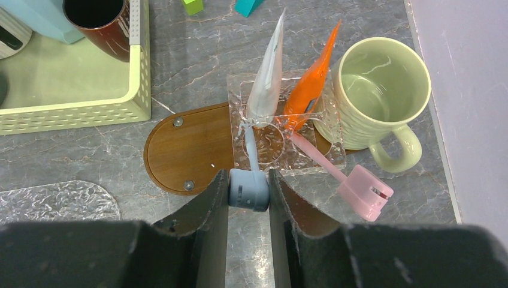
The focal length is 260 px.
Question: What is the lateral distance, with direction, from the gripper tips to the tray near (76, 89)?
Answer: left: 233 mm

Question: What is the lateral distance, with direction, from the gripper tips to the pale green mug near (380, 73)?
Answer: right: 150 mm

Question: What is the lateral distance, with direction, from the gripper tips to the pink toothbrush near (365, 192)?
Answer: right: 62 mm

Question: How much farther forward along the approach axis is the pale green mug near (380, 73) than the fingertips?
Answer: 173 mm

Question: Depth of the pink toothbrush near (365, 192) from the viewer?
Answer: 137 mm

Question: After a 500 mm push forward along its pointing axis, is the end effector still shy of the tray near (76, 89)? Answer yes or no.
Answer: no

